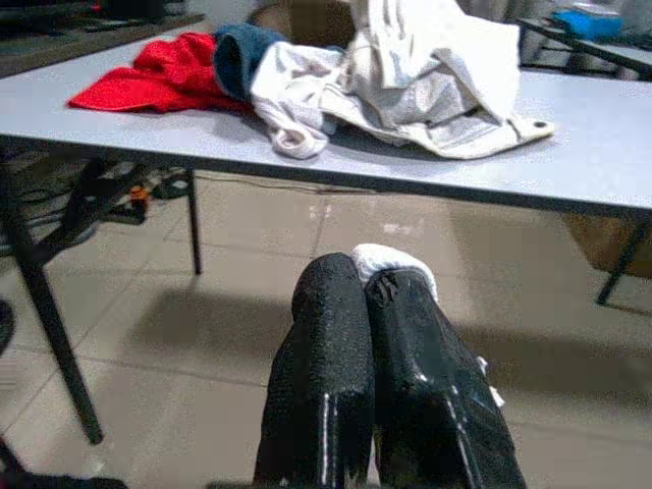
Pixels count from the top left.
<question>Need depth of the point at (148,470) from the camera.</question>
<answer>0.826 m</answer>
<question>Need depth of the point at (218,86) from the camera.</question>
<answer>0.539 m</answer>
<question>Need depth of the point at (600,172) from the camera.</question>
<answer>0.487 m</answer>
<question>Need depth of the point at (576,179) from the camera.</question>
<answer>0.465 m</answer>
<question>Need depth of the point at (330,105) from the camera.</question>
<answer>0.473 m</answer>
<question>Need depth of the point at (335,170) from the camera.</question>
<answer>0.431 m</answer>
